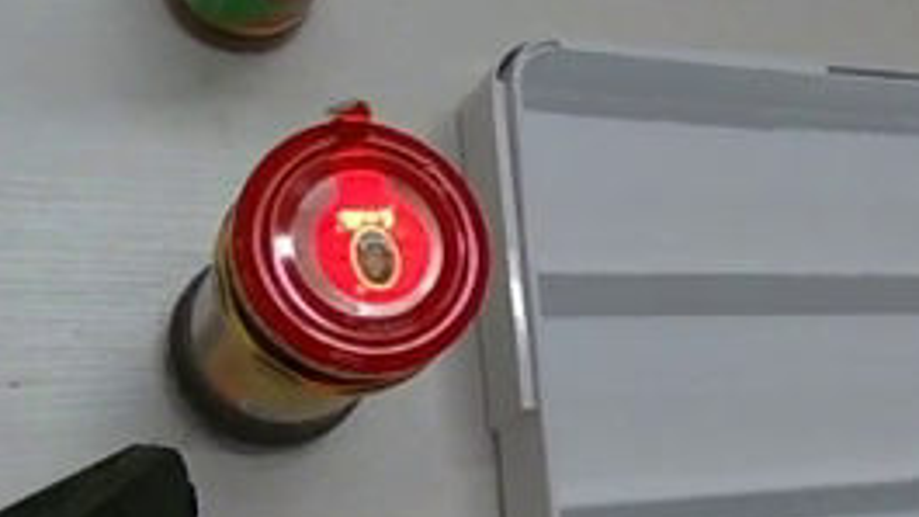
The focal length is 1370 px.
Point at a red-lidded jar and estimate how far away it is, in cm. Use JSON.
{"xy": [345, 279], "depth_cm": 33.2}
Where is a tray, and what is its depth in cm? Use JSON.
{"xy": [792, 289], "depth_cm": 53.3}
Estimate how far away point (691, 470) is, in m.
0.51
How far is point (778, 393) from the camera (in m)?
0.53
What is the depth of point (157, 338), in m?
0.44
